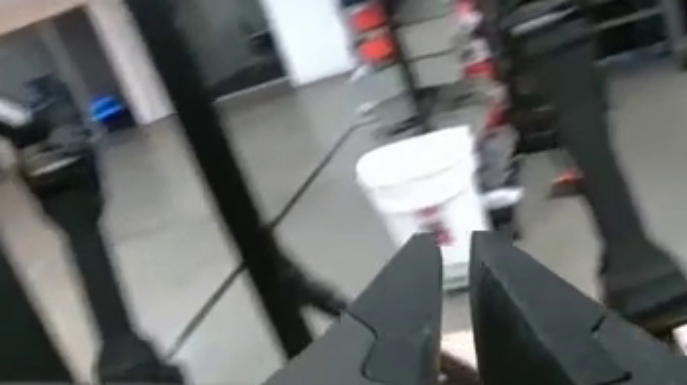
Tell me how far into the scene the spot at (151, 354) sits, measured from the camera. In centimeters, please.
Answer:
approximately 80.4 cm
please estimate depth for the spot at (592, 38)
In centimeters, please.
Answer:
approximately 57.6 cm
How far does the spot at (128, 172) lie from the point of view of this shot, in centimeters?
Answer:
approximately 553.5 cm
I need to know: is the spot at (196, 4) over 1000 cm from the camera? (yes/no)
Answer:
no
